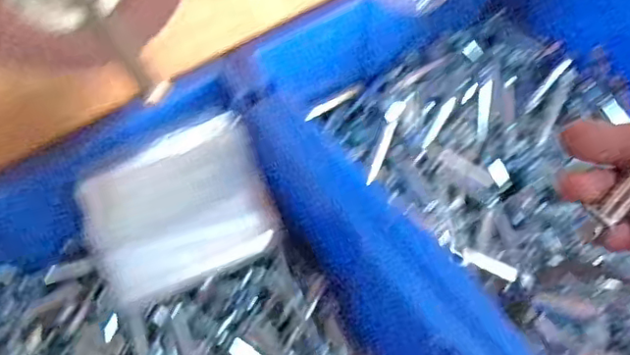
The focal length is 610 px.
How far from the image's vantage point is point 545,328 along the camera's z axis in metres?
0.433

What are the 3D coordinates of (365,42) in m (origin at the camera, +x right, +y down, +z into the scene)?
(0.041, -0.110, 0.497)

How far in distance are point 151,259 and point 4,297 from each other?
0.326ft

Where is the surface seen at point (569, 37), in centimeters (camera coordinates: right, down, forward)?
(21.7, -11.9, 51.7)

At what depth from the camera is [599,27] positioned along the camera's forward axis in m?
0.496

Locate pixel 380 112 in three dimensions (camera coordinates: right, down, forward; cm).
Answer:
(5.3, -5.3, 49.5)

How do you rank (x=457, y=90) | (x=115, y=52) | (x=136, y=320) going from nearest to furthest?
1. (x=115, y=52)
2. (x=136, y=320)
3. (x=457, y=90)

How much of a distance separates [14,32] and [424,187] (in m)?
0.310

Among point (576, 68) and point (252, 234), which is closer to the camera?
point (252, 234)

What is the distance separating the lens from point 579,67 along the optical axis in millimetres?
513

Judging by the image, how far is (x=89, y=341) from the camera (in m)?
0.396

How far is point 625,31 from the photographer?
1.571ft

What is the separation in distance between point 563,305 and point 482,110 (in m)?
0.169

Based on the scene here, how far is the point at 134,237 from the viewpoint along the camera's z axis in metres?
0.411

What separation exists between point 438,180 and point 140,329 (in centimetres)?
24.3

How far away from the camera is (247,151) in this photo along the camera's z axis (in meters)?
0.419

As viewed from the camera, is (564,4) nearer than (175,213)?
No

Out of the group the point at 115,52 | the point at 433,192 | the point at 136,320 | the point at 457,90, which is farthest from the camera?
the point at 457,90

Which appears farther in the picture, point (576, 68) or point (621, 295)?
point (576, 68)

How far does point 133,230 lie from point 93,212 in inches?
1.14

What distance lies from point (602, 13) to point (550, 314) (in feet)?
0.803

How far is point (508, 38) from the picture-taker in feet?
1.803

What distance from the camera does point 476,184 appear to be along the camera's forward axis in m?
0.487
